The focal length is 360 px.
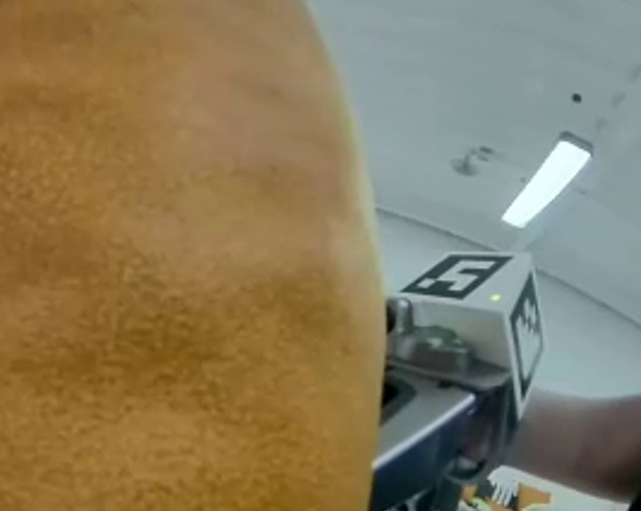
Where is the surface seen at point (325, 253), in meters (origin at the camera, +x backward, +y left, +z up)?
(-0.080, -0.001, 0.000)

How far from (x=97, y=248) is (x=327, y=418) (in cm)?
5.4

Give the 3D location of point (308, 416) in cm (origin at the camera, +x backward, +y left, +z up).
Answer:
(-6.6, 0.1, -2.9)

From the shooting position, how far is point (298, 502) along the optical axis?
0.192 ft

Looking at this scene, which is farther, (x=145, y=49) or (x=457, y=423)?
(x=457, y=423)

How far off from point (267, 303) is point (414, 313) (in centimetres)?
16.4

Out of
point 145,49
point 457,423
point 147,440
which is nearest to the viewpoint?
point 147,440

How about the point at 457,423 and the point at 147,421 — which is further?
the point at 457,423

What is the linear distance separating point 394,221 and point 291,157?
13.628ft

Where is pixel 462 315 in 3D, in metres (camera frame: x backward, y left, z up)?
(-0.201, -0.074, -0.028)

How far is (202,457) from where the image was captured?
5.1cm

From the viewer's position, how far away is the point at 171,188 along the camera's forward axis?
6.4cm

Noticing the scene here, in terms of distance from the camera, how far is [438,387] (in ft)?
0.603

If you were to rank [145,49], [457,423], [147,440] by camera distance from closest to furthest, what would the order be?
[147,440], [145,49], [457,423]

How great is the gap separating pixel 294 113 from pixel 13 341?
74mm

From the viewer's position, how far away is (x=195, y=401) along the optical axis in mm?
54

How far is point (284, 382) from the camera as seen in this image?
64 millimetres

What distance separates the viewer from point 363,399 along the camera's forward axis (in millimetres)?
78

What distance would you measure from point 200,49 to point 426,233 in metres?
4.176

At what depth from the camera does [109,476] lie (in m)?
0.042

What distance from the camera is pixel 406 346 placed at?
209 millimetres
